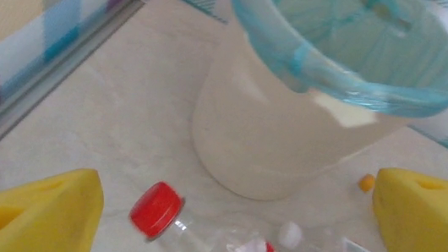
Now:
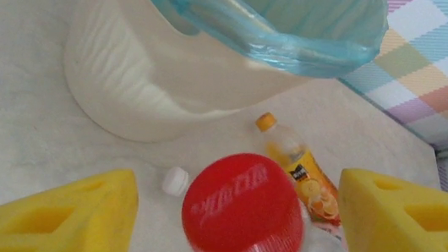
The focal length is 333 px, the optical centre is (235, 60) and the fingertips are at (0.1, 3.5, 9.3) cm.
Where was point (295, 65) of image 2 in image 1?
[385, 107]
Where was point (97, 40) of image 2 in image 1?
[225, 108]
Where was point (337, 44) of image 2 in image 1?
[420, 90]
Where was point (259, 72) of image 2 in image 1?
[357, 115]
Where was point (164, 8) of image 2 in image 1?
[282, 75]
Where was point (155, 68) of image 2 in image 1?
[273, 123]
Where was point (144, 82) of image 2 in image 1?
[263, 137]
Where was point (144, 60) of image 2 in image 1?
[264, 118]
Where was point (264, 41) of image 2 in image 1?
[359, 89]
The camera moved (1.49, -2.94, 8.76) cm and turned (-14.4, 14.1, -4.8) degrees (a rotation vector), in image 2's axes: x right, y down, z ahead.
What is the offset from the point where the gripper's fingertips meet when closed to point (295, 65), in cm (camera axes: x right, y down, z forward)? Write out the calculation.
Match in image 1: (385, 107)
Lens distortion: small
With the camera's turn undone = (385, 107) rotated by (14.4, -14.1, 4.8) degrees = (293, 30)
Parallax in y = 30 - 65 = -35 px
Pixels from centre = 30 - 60 = -30 px
Depth = (focal length * move down - pixels from centre * move ahead) / parallax = (333 * (-2.94) - (-30) * 8.76) / (-35) = (-979.02 - (-262.8)) / (-35) = -716.22 / (-35) = 20.5 cm
Right of the camera = (x - centre x) * depth / focal length = (295 - 235) * 20.5 / 333 = 3.7 cm
Down from the camera = (y - centre y) * depth / focal length = (65 - 60) * 20.5 / 333 = 0.3 cm
Offset = (right, down, depth) - fingertips = (3.7, 0.3, 20.5) - (0.1, 3.5, 9.3) = (3.6, -3.2, 11.2) cm
Between the fingers? no
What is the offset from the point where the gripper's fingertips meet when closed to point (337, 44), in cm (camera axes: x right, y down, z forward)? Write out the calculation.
Match in image 1: (420, 90)
Lens distortion: small, but the point shifts too little to triangulate reliably
Depth ≈ 23.1 cm
Right of the camera = (x - centre x) * depth / focal length = (337 - 235) * 23.1 / 333 = 7.1 cm
Down from the camera = (y - centre y) * depth / focal length = (44 - 60) * 23.1 / 333 = -1.1 cm
Offset = (right, down, depth) - fingertips = (7.1, -1.1, 23.1) - (0.1, 3.5, 9.3) = (7.0, -4.6, 13.8) cm
Between the fingers? no
